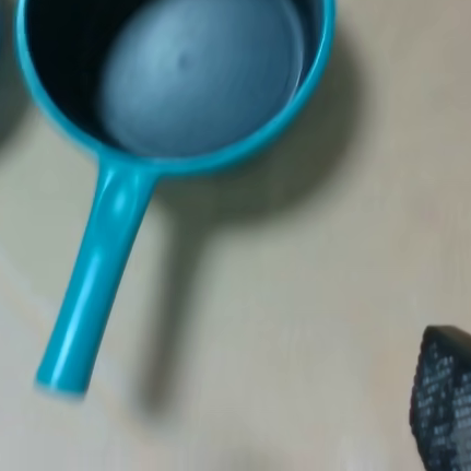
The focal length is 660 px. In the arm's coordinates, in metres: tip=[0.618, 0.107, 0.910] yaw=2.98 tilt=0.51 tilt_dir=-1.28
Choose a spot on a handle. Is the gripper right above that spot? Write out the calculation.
Handle: pixel (126, 187)
Where the gripper would land: (223, 303)
Gap right in the image ≈ -0.024 m
Gap up in the image ≈ 0.043 m
Image right, in the arm's axes = (cos(yaw), sin(yaw)) = (cos(2.98), sin(2.98)) = (-0.987, 0.161)
Image up, in the arm's axes = (-sin(yaw), cos(yaw)) = (-0.161, -0.987)
Move = gap right × image right + gap up × image up = -0.024 × (-0.987, 0.161) + 0.043 × (-0.161, -0.987) = (0.017, -0.046) m
Goal = tip + move = (0.618, 0.107) + (0.017, -0.046) = (0.635, 0.061) m
Length of the move = √(0.017² + (-0.046)²) = 0.049 m
Lined up (within 0.02 m)? 0.049 ≥ 0.02, so no
